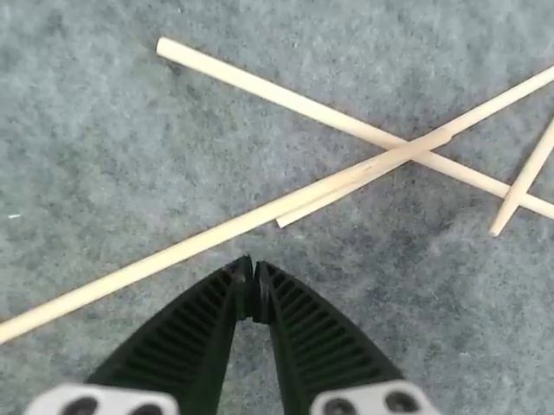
<question>How far from the camera would you say the long wooden chopstick seen at (198,245) is, in inches?</question>
<answer>5.4</answer>
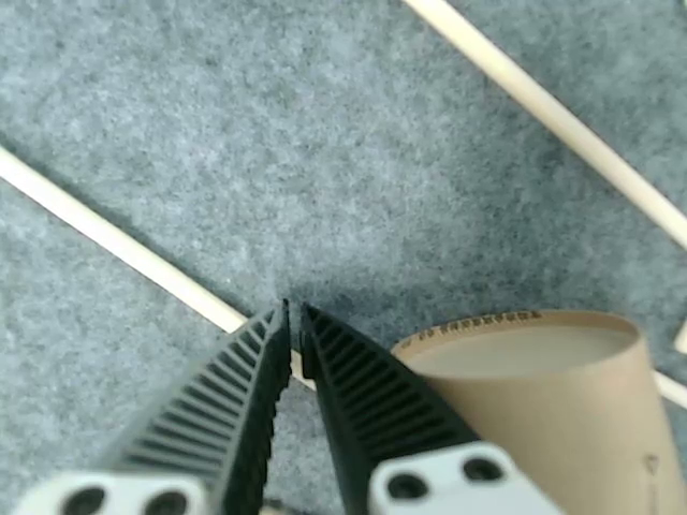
<question>How far from the camera would you say the point at (76,106) is, in inches?</question>
<answer>4.4</answer>
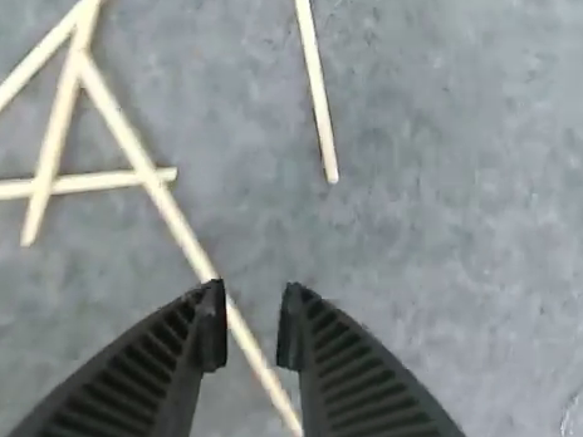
<question>How far from the camera would you say the point at (29,345) is, in inches?</question>
<answer>8.8</answer>
